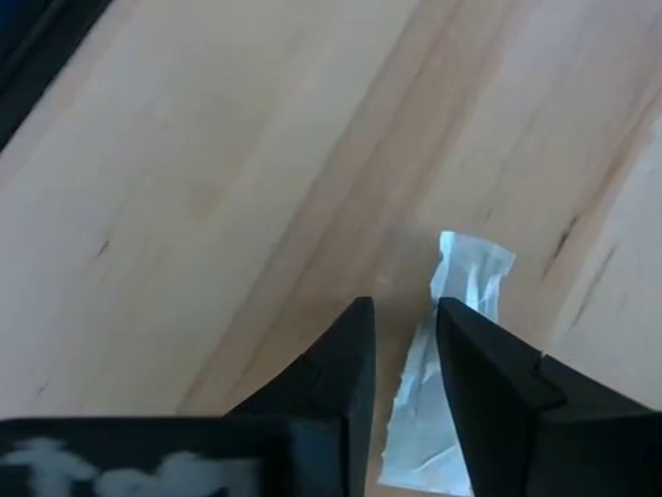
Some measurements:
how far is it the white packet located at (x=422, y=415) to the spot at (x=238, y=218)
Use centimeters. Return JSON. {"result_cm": 6}
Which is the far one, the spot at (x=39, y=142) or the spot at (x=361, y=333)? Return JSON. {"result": "spot at (x=39, y=142)"}
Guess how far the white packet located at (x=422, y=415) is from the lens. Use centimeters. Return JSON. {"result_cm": 10}
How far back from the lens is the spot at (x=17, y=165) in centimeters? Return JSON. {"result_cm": 11}
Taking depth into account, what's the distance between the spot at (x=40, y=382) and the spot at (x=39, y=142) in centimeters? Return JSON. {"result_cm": 5}
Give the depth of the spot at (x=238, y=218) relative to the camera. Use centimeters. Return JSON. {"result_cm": 11}
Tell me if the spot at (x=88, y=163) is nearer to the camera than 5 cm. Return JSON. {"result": false}
